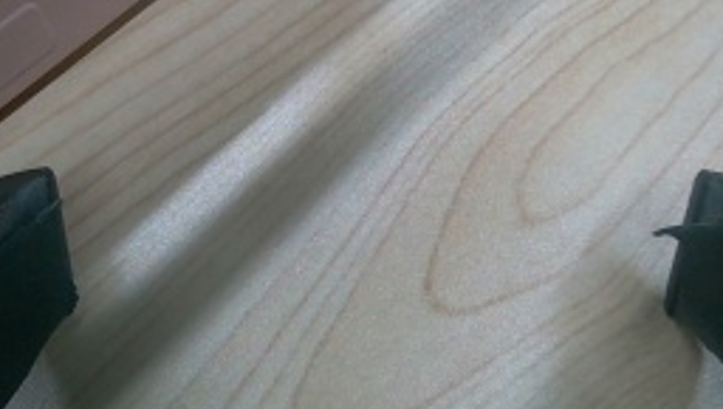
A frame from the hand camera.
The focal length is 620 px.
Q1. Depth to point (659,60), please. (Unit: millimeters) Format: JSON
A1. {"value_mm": 118}

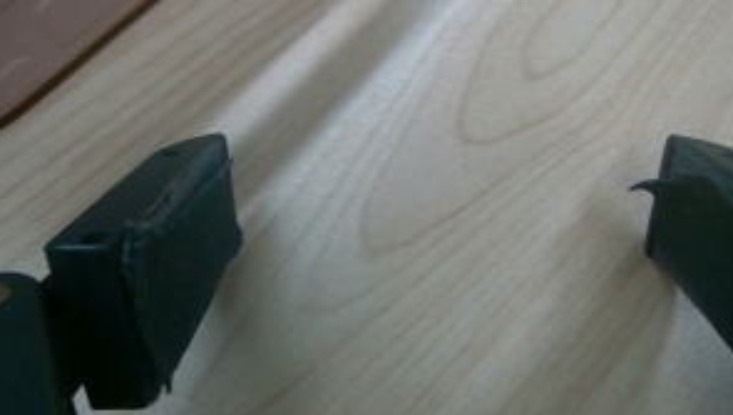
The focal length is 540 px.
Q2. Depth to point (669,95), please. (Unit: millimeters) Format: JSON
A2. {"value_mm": 110}

